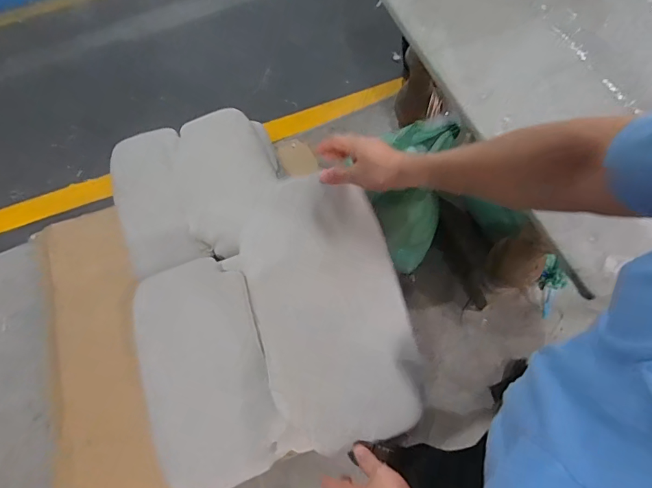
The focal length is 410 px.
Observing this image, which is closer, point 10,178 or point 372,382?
point 372,382

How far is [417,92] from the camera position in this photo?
4.295 ft

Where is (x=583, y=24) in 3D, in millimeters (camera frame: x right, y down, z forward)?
(521, -445, 830)

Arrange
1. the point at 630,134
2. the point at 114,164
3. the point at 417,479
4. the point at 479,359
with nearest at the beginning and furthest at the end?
the point at 630,134
the point at 417,479
the point at 114,164
the point at 479,359

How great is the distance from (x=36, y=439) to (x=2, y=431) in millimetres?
113

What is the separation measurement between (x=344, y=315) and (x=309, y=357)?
0.085 m

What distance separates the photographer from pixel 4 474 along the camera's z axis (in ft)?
4.223

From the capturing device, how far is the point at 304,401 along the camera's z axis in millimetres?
599

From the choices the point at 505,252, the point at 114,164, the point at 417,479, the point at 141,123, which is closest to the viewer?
the point at 417,479

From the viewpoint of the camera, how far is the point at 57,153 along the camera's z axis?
5.793 feet

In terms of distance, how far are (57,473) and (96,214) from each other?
34.41 inches

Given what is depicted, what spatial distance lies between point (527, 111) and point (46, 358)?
5.466ft

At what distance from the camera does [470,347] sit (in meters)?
1.328

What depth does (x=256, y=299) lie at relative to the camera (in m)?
0.642

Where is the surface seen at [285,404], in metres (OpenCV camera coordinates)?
(-0.058, 0.232, 0.590)

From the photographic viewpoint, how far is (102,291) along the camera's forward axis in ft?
5.054

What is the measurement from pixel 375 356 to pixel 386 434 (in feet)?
0.372

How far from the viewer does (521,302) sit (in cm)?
141.1

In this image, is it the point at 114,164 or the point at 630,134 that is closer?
the point at 630,134

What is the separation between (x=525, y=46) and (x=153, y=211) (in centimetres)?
96.2

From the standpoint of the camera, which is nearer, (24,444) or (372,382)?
(372,382)

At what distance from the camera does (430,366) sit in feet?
4.339

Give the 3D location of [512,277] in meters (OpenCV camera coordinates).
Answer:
(0.509, 0.091, 1.123)
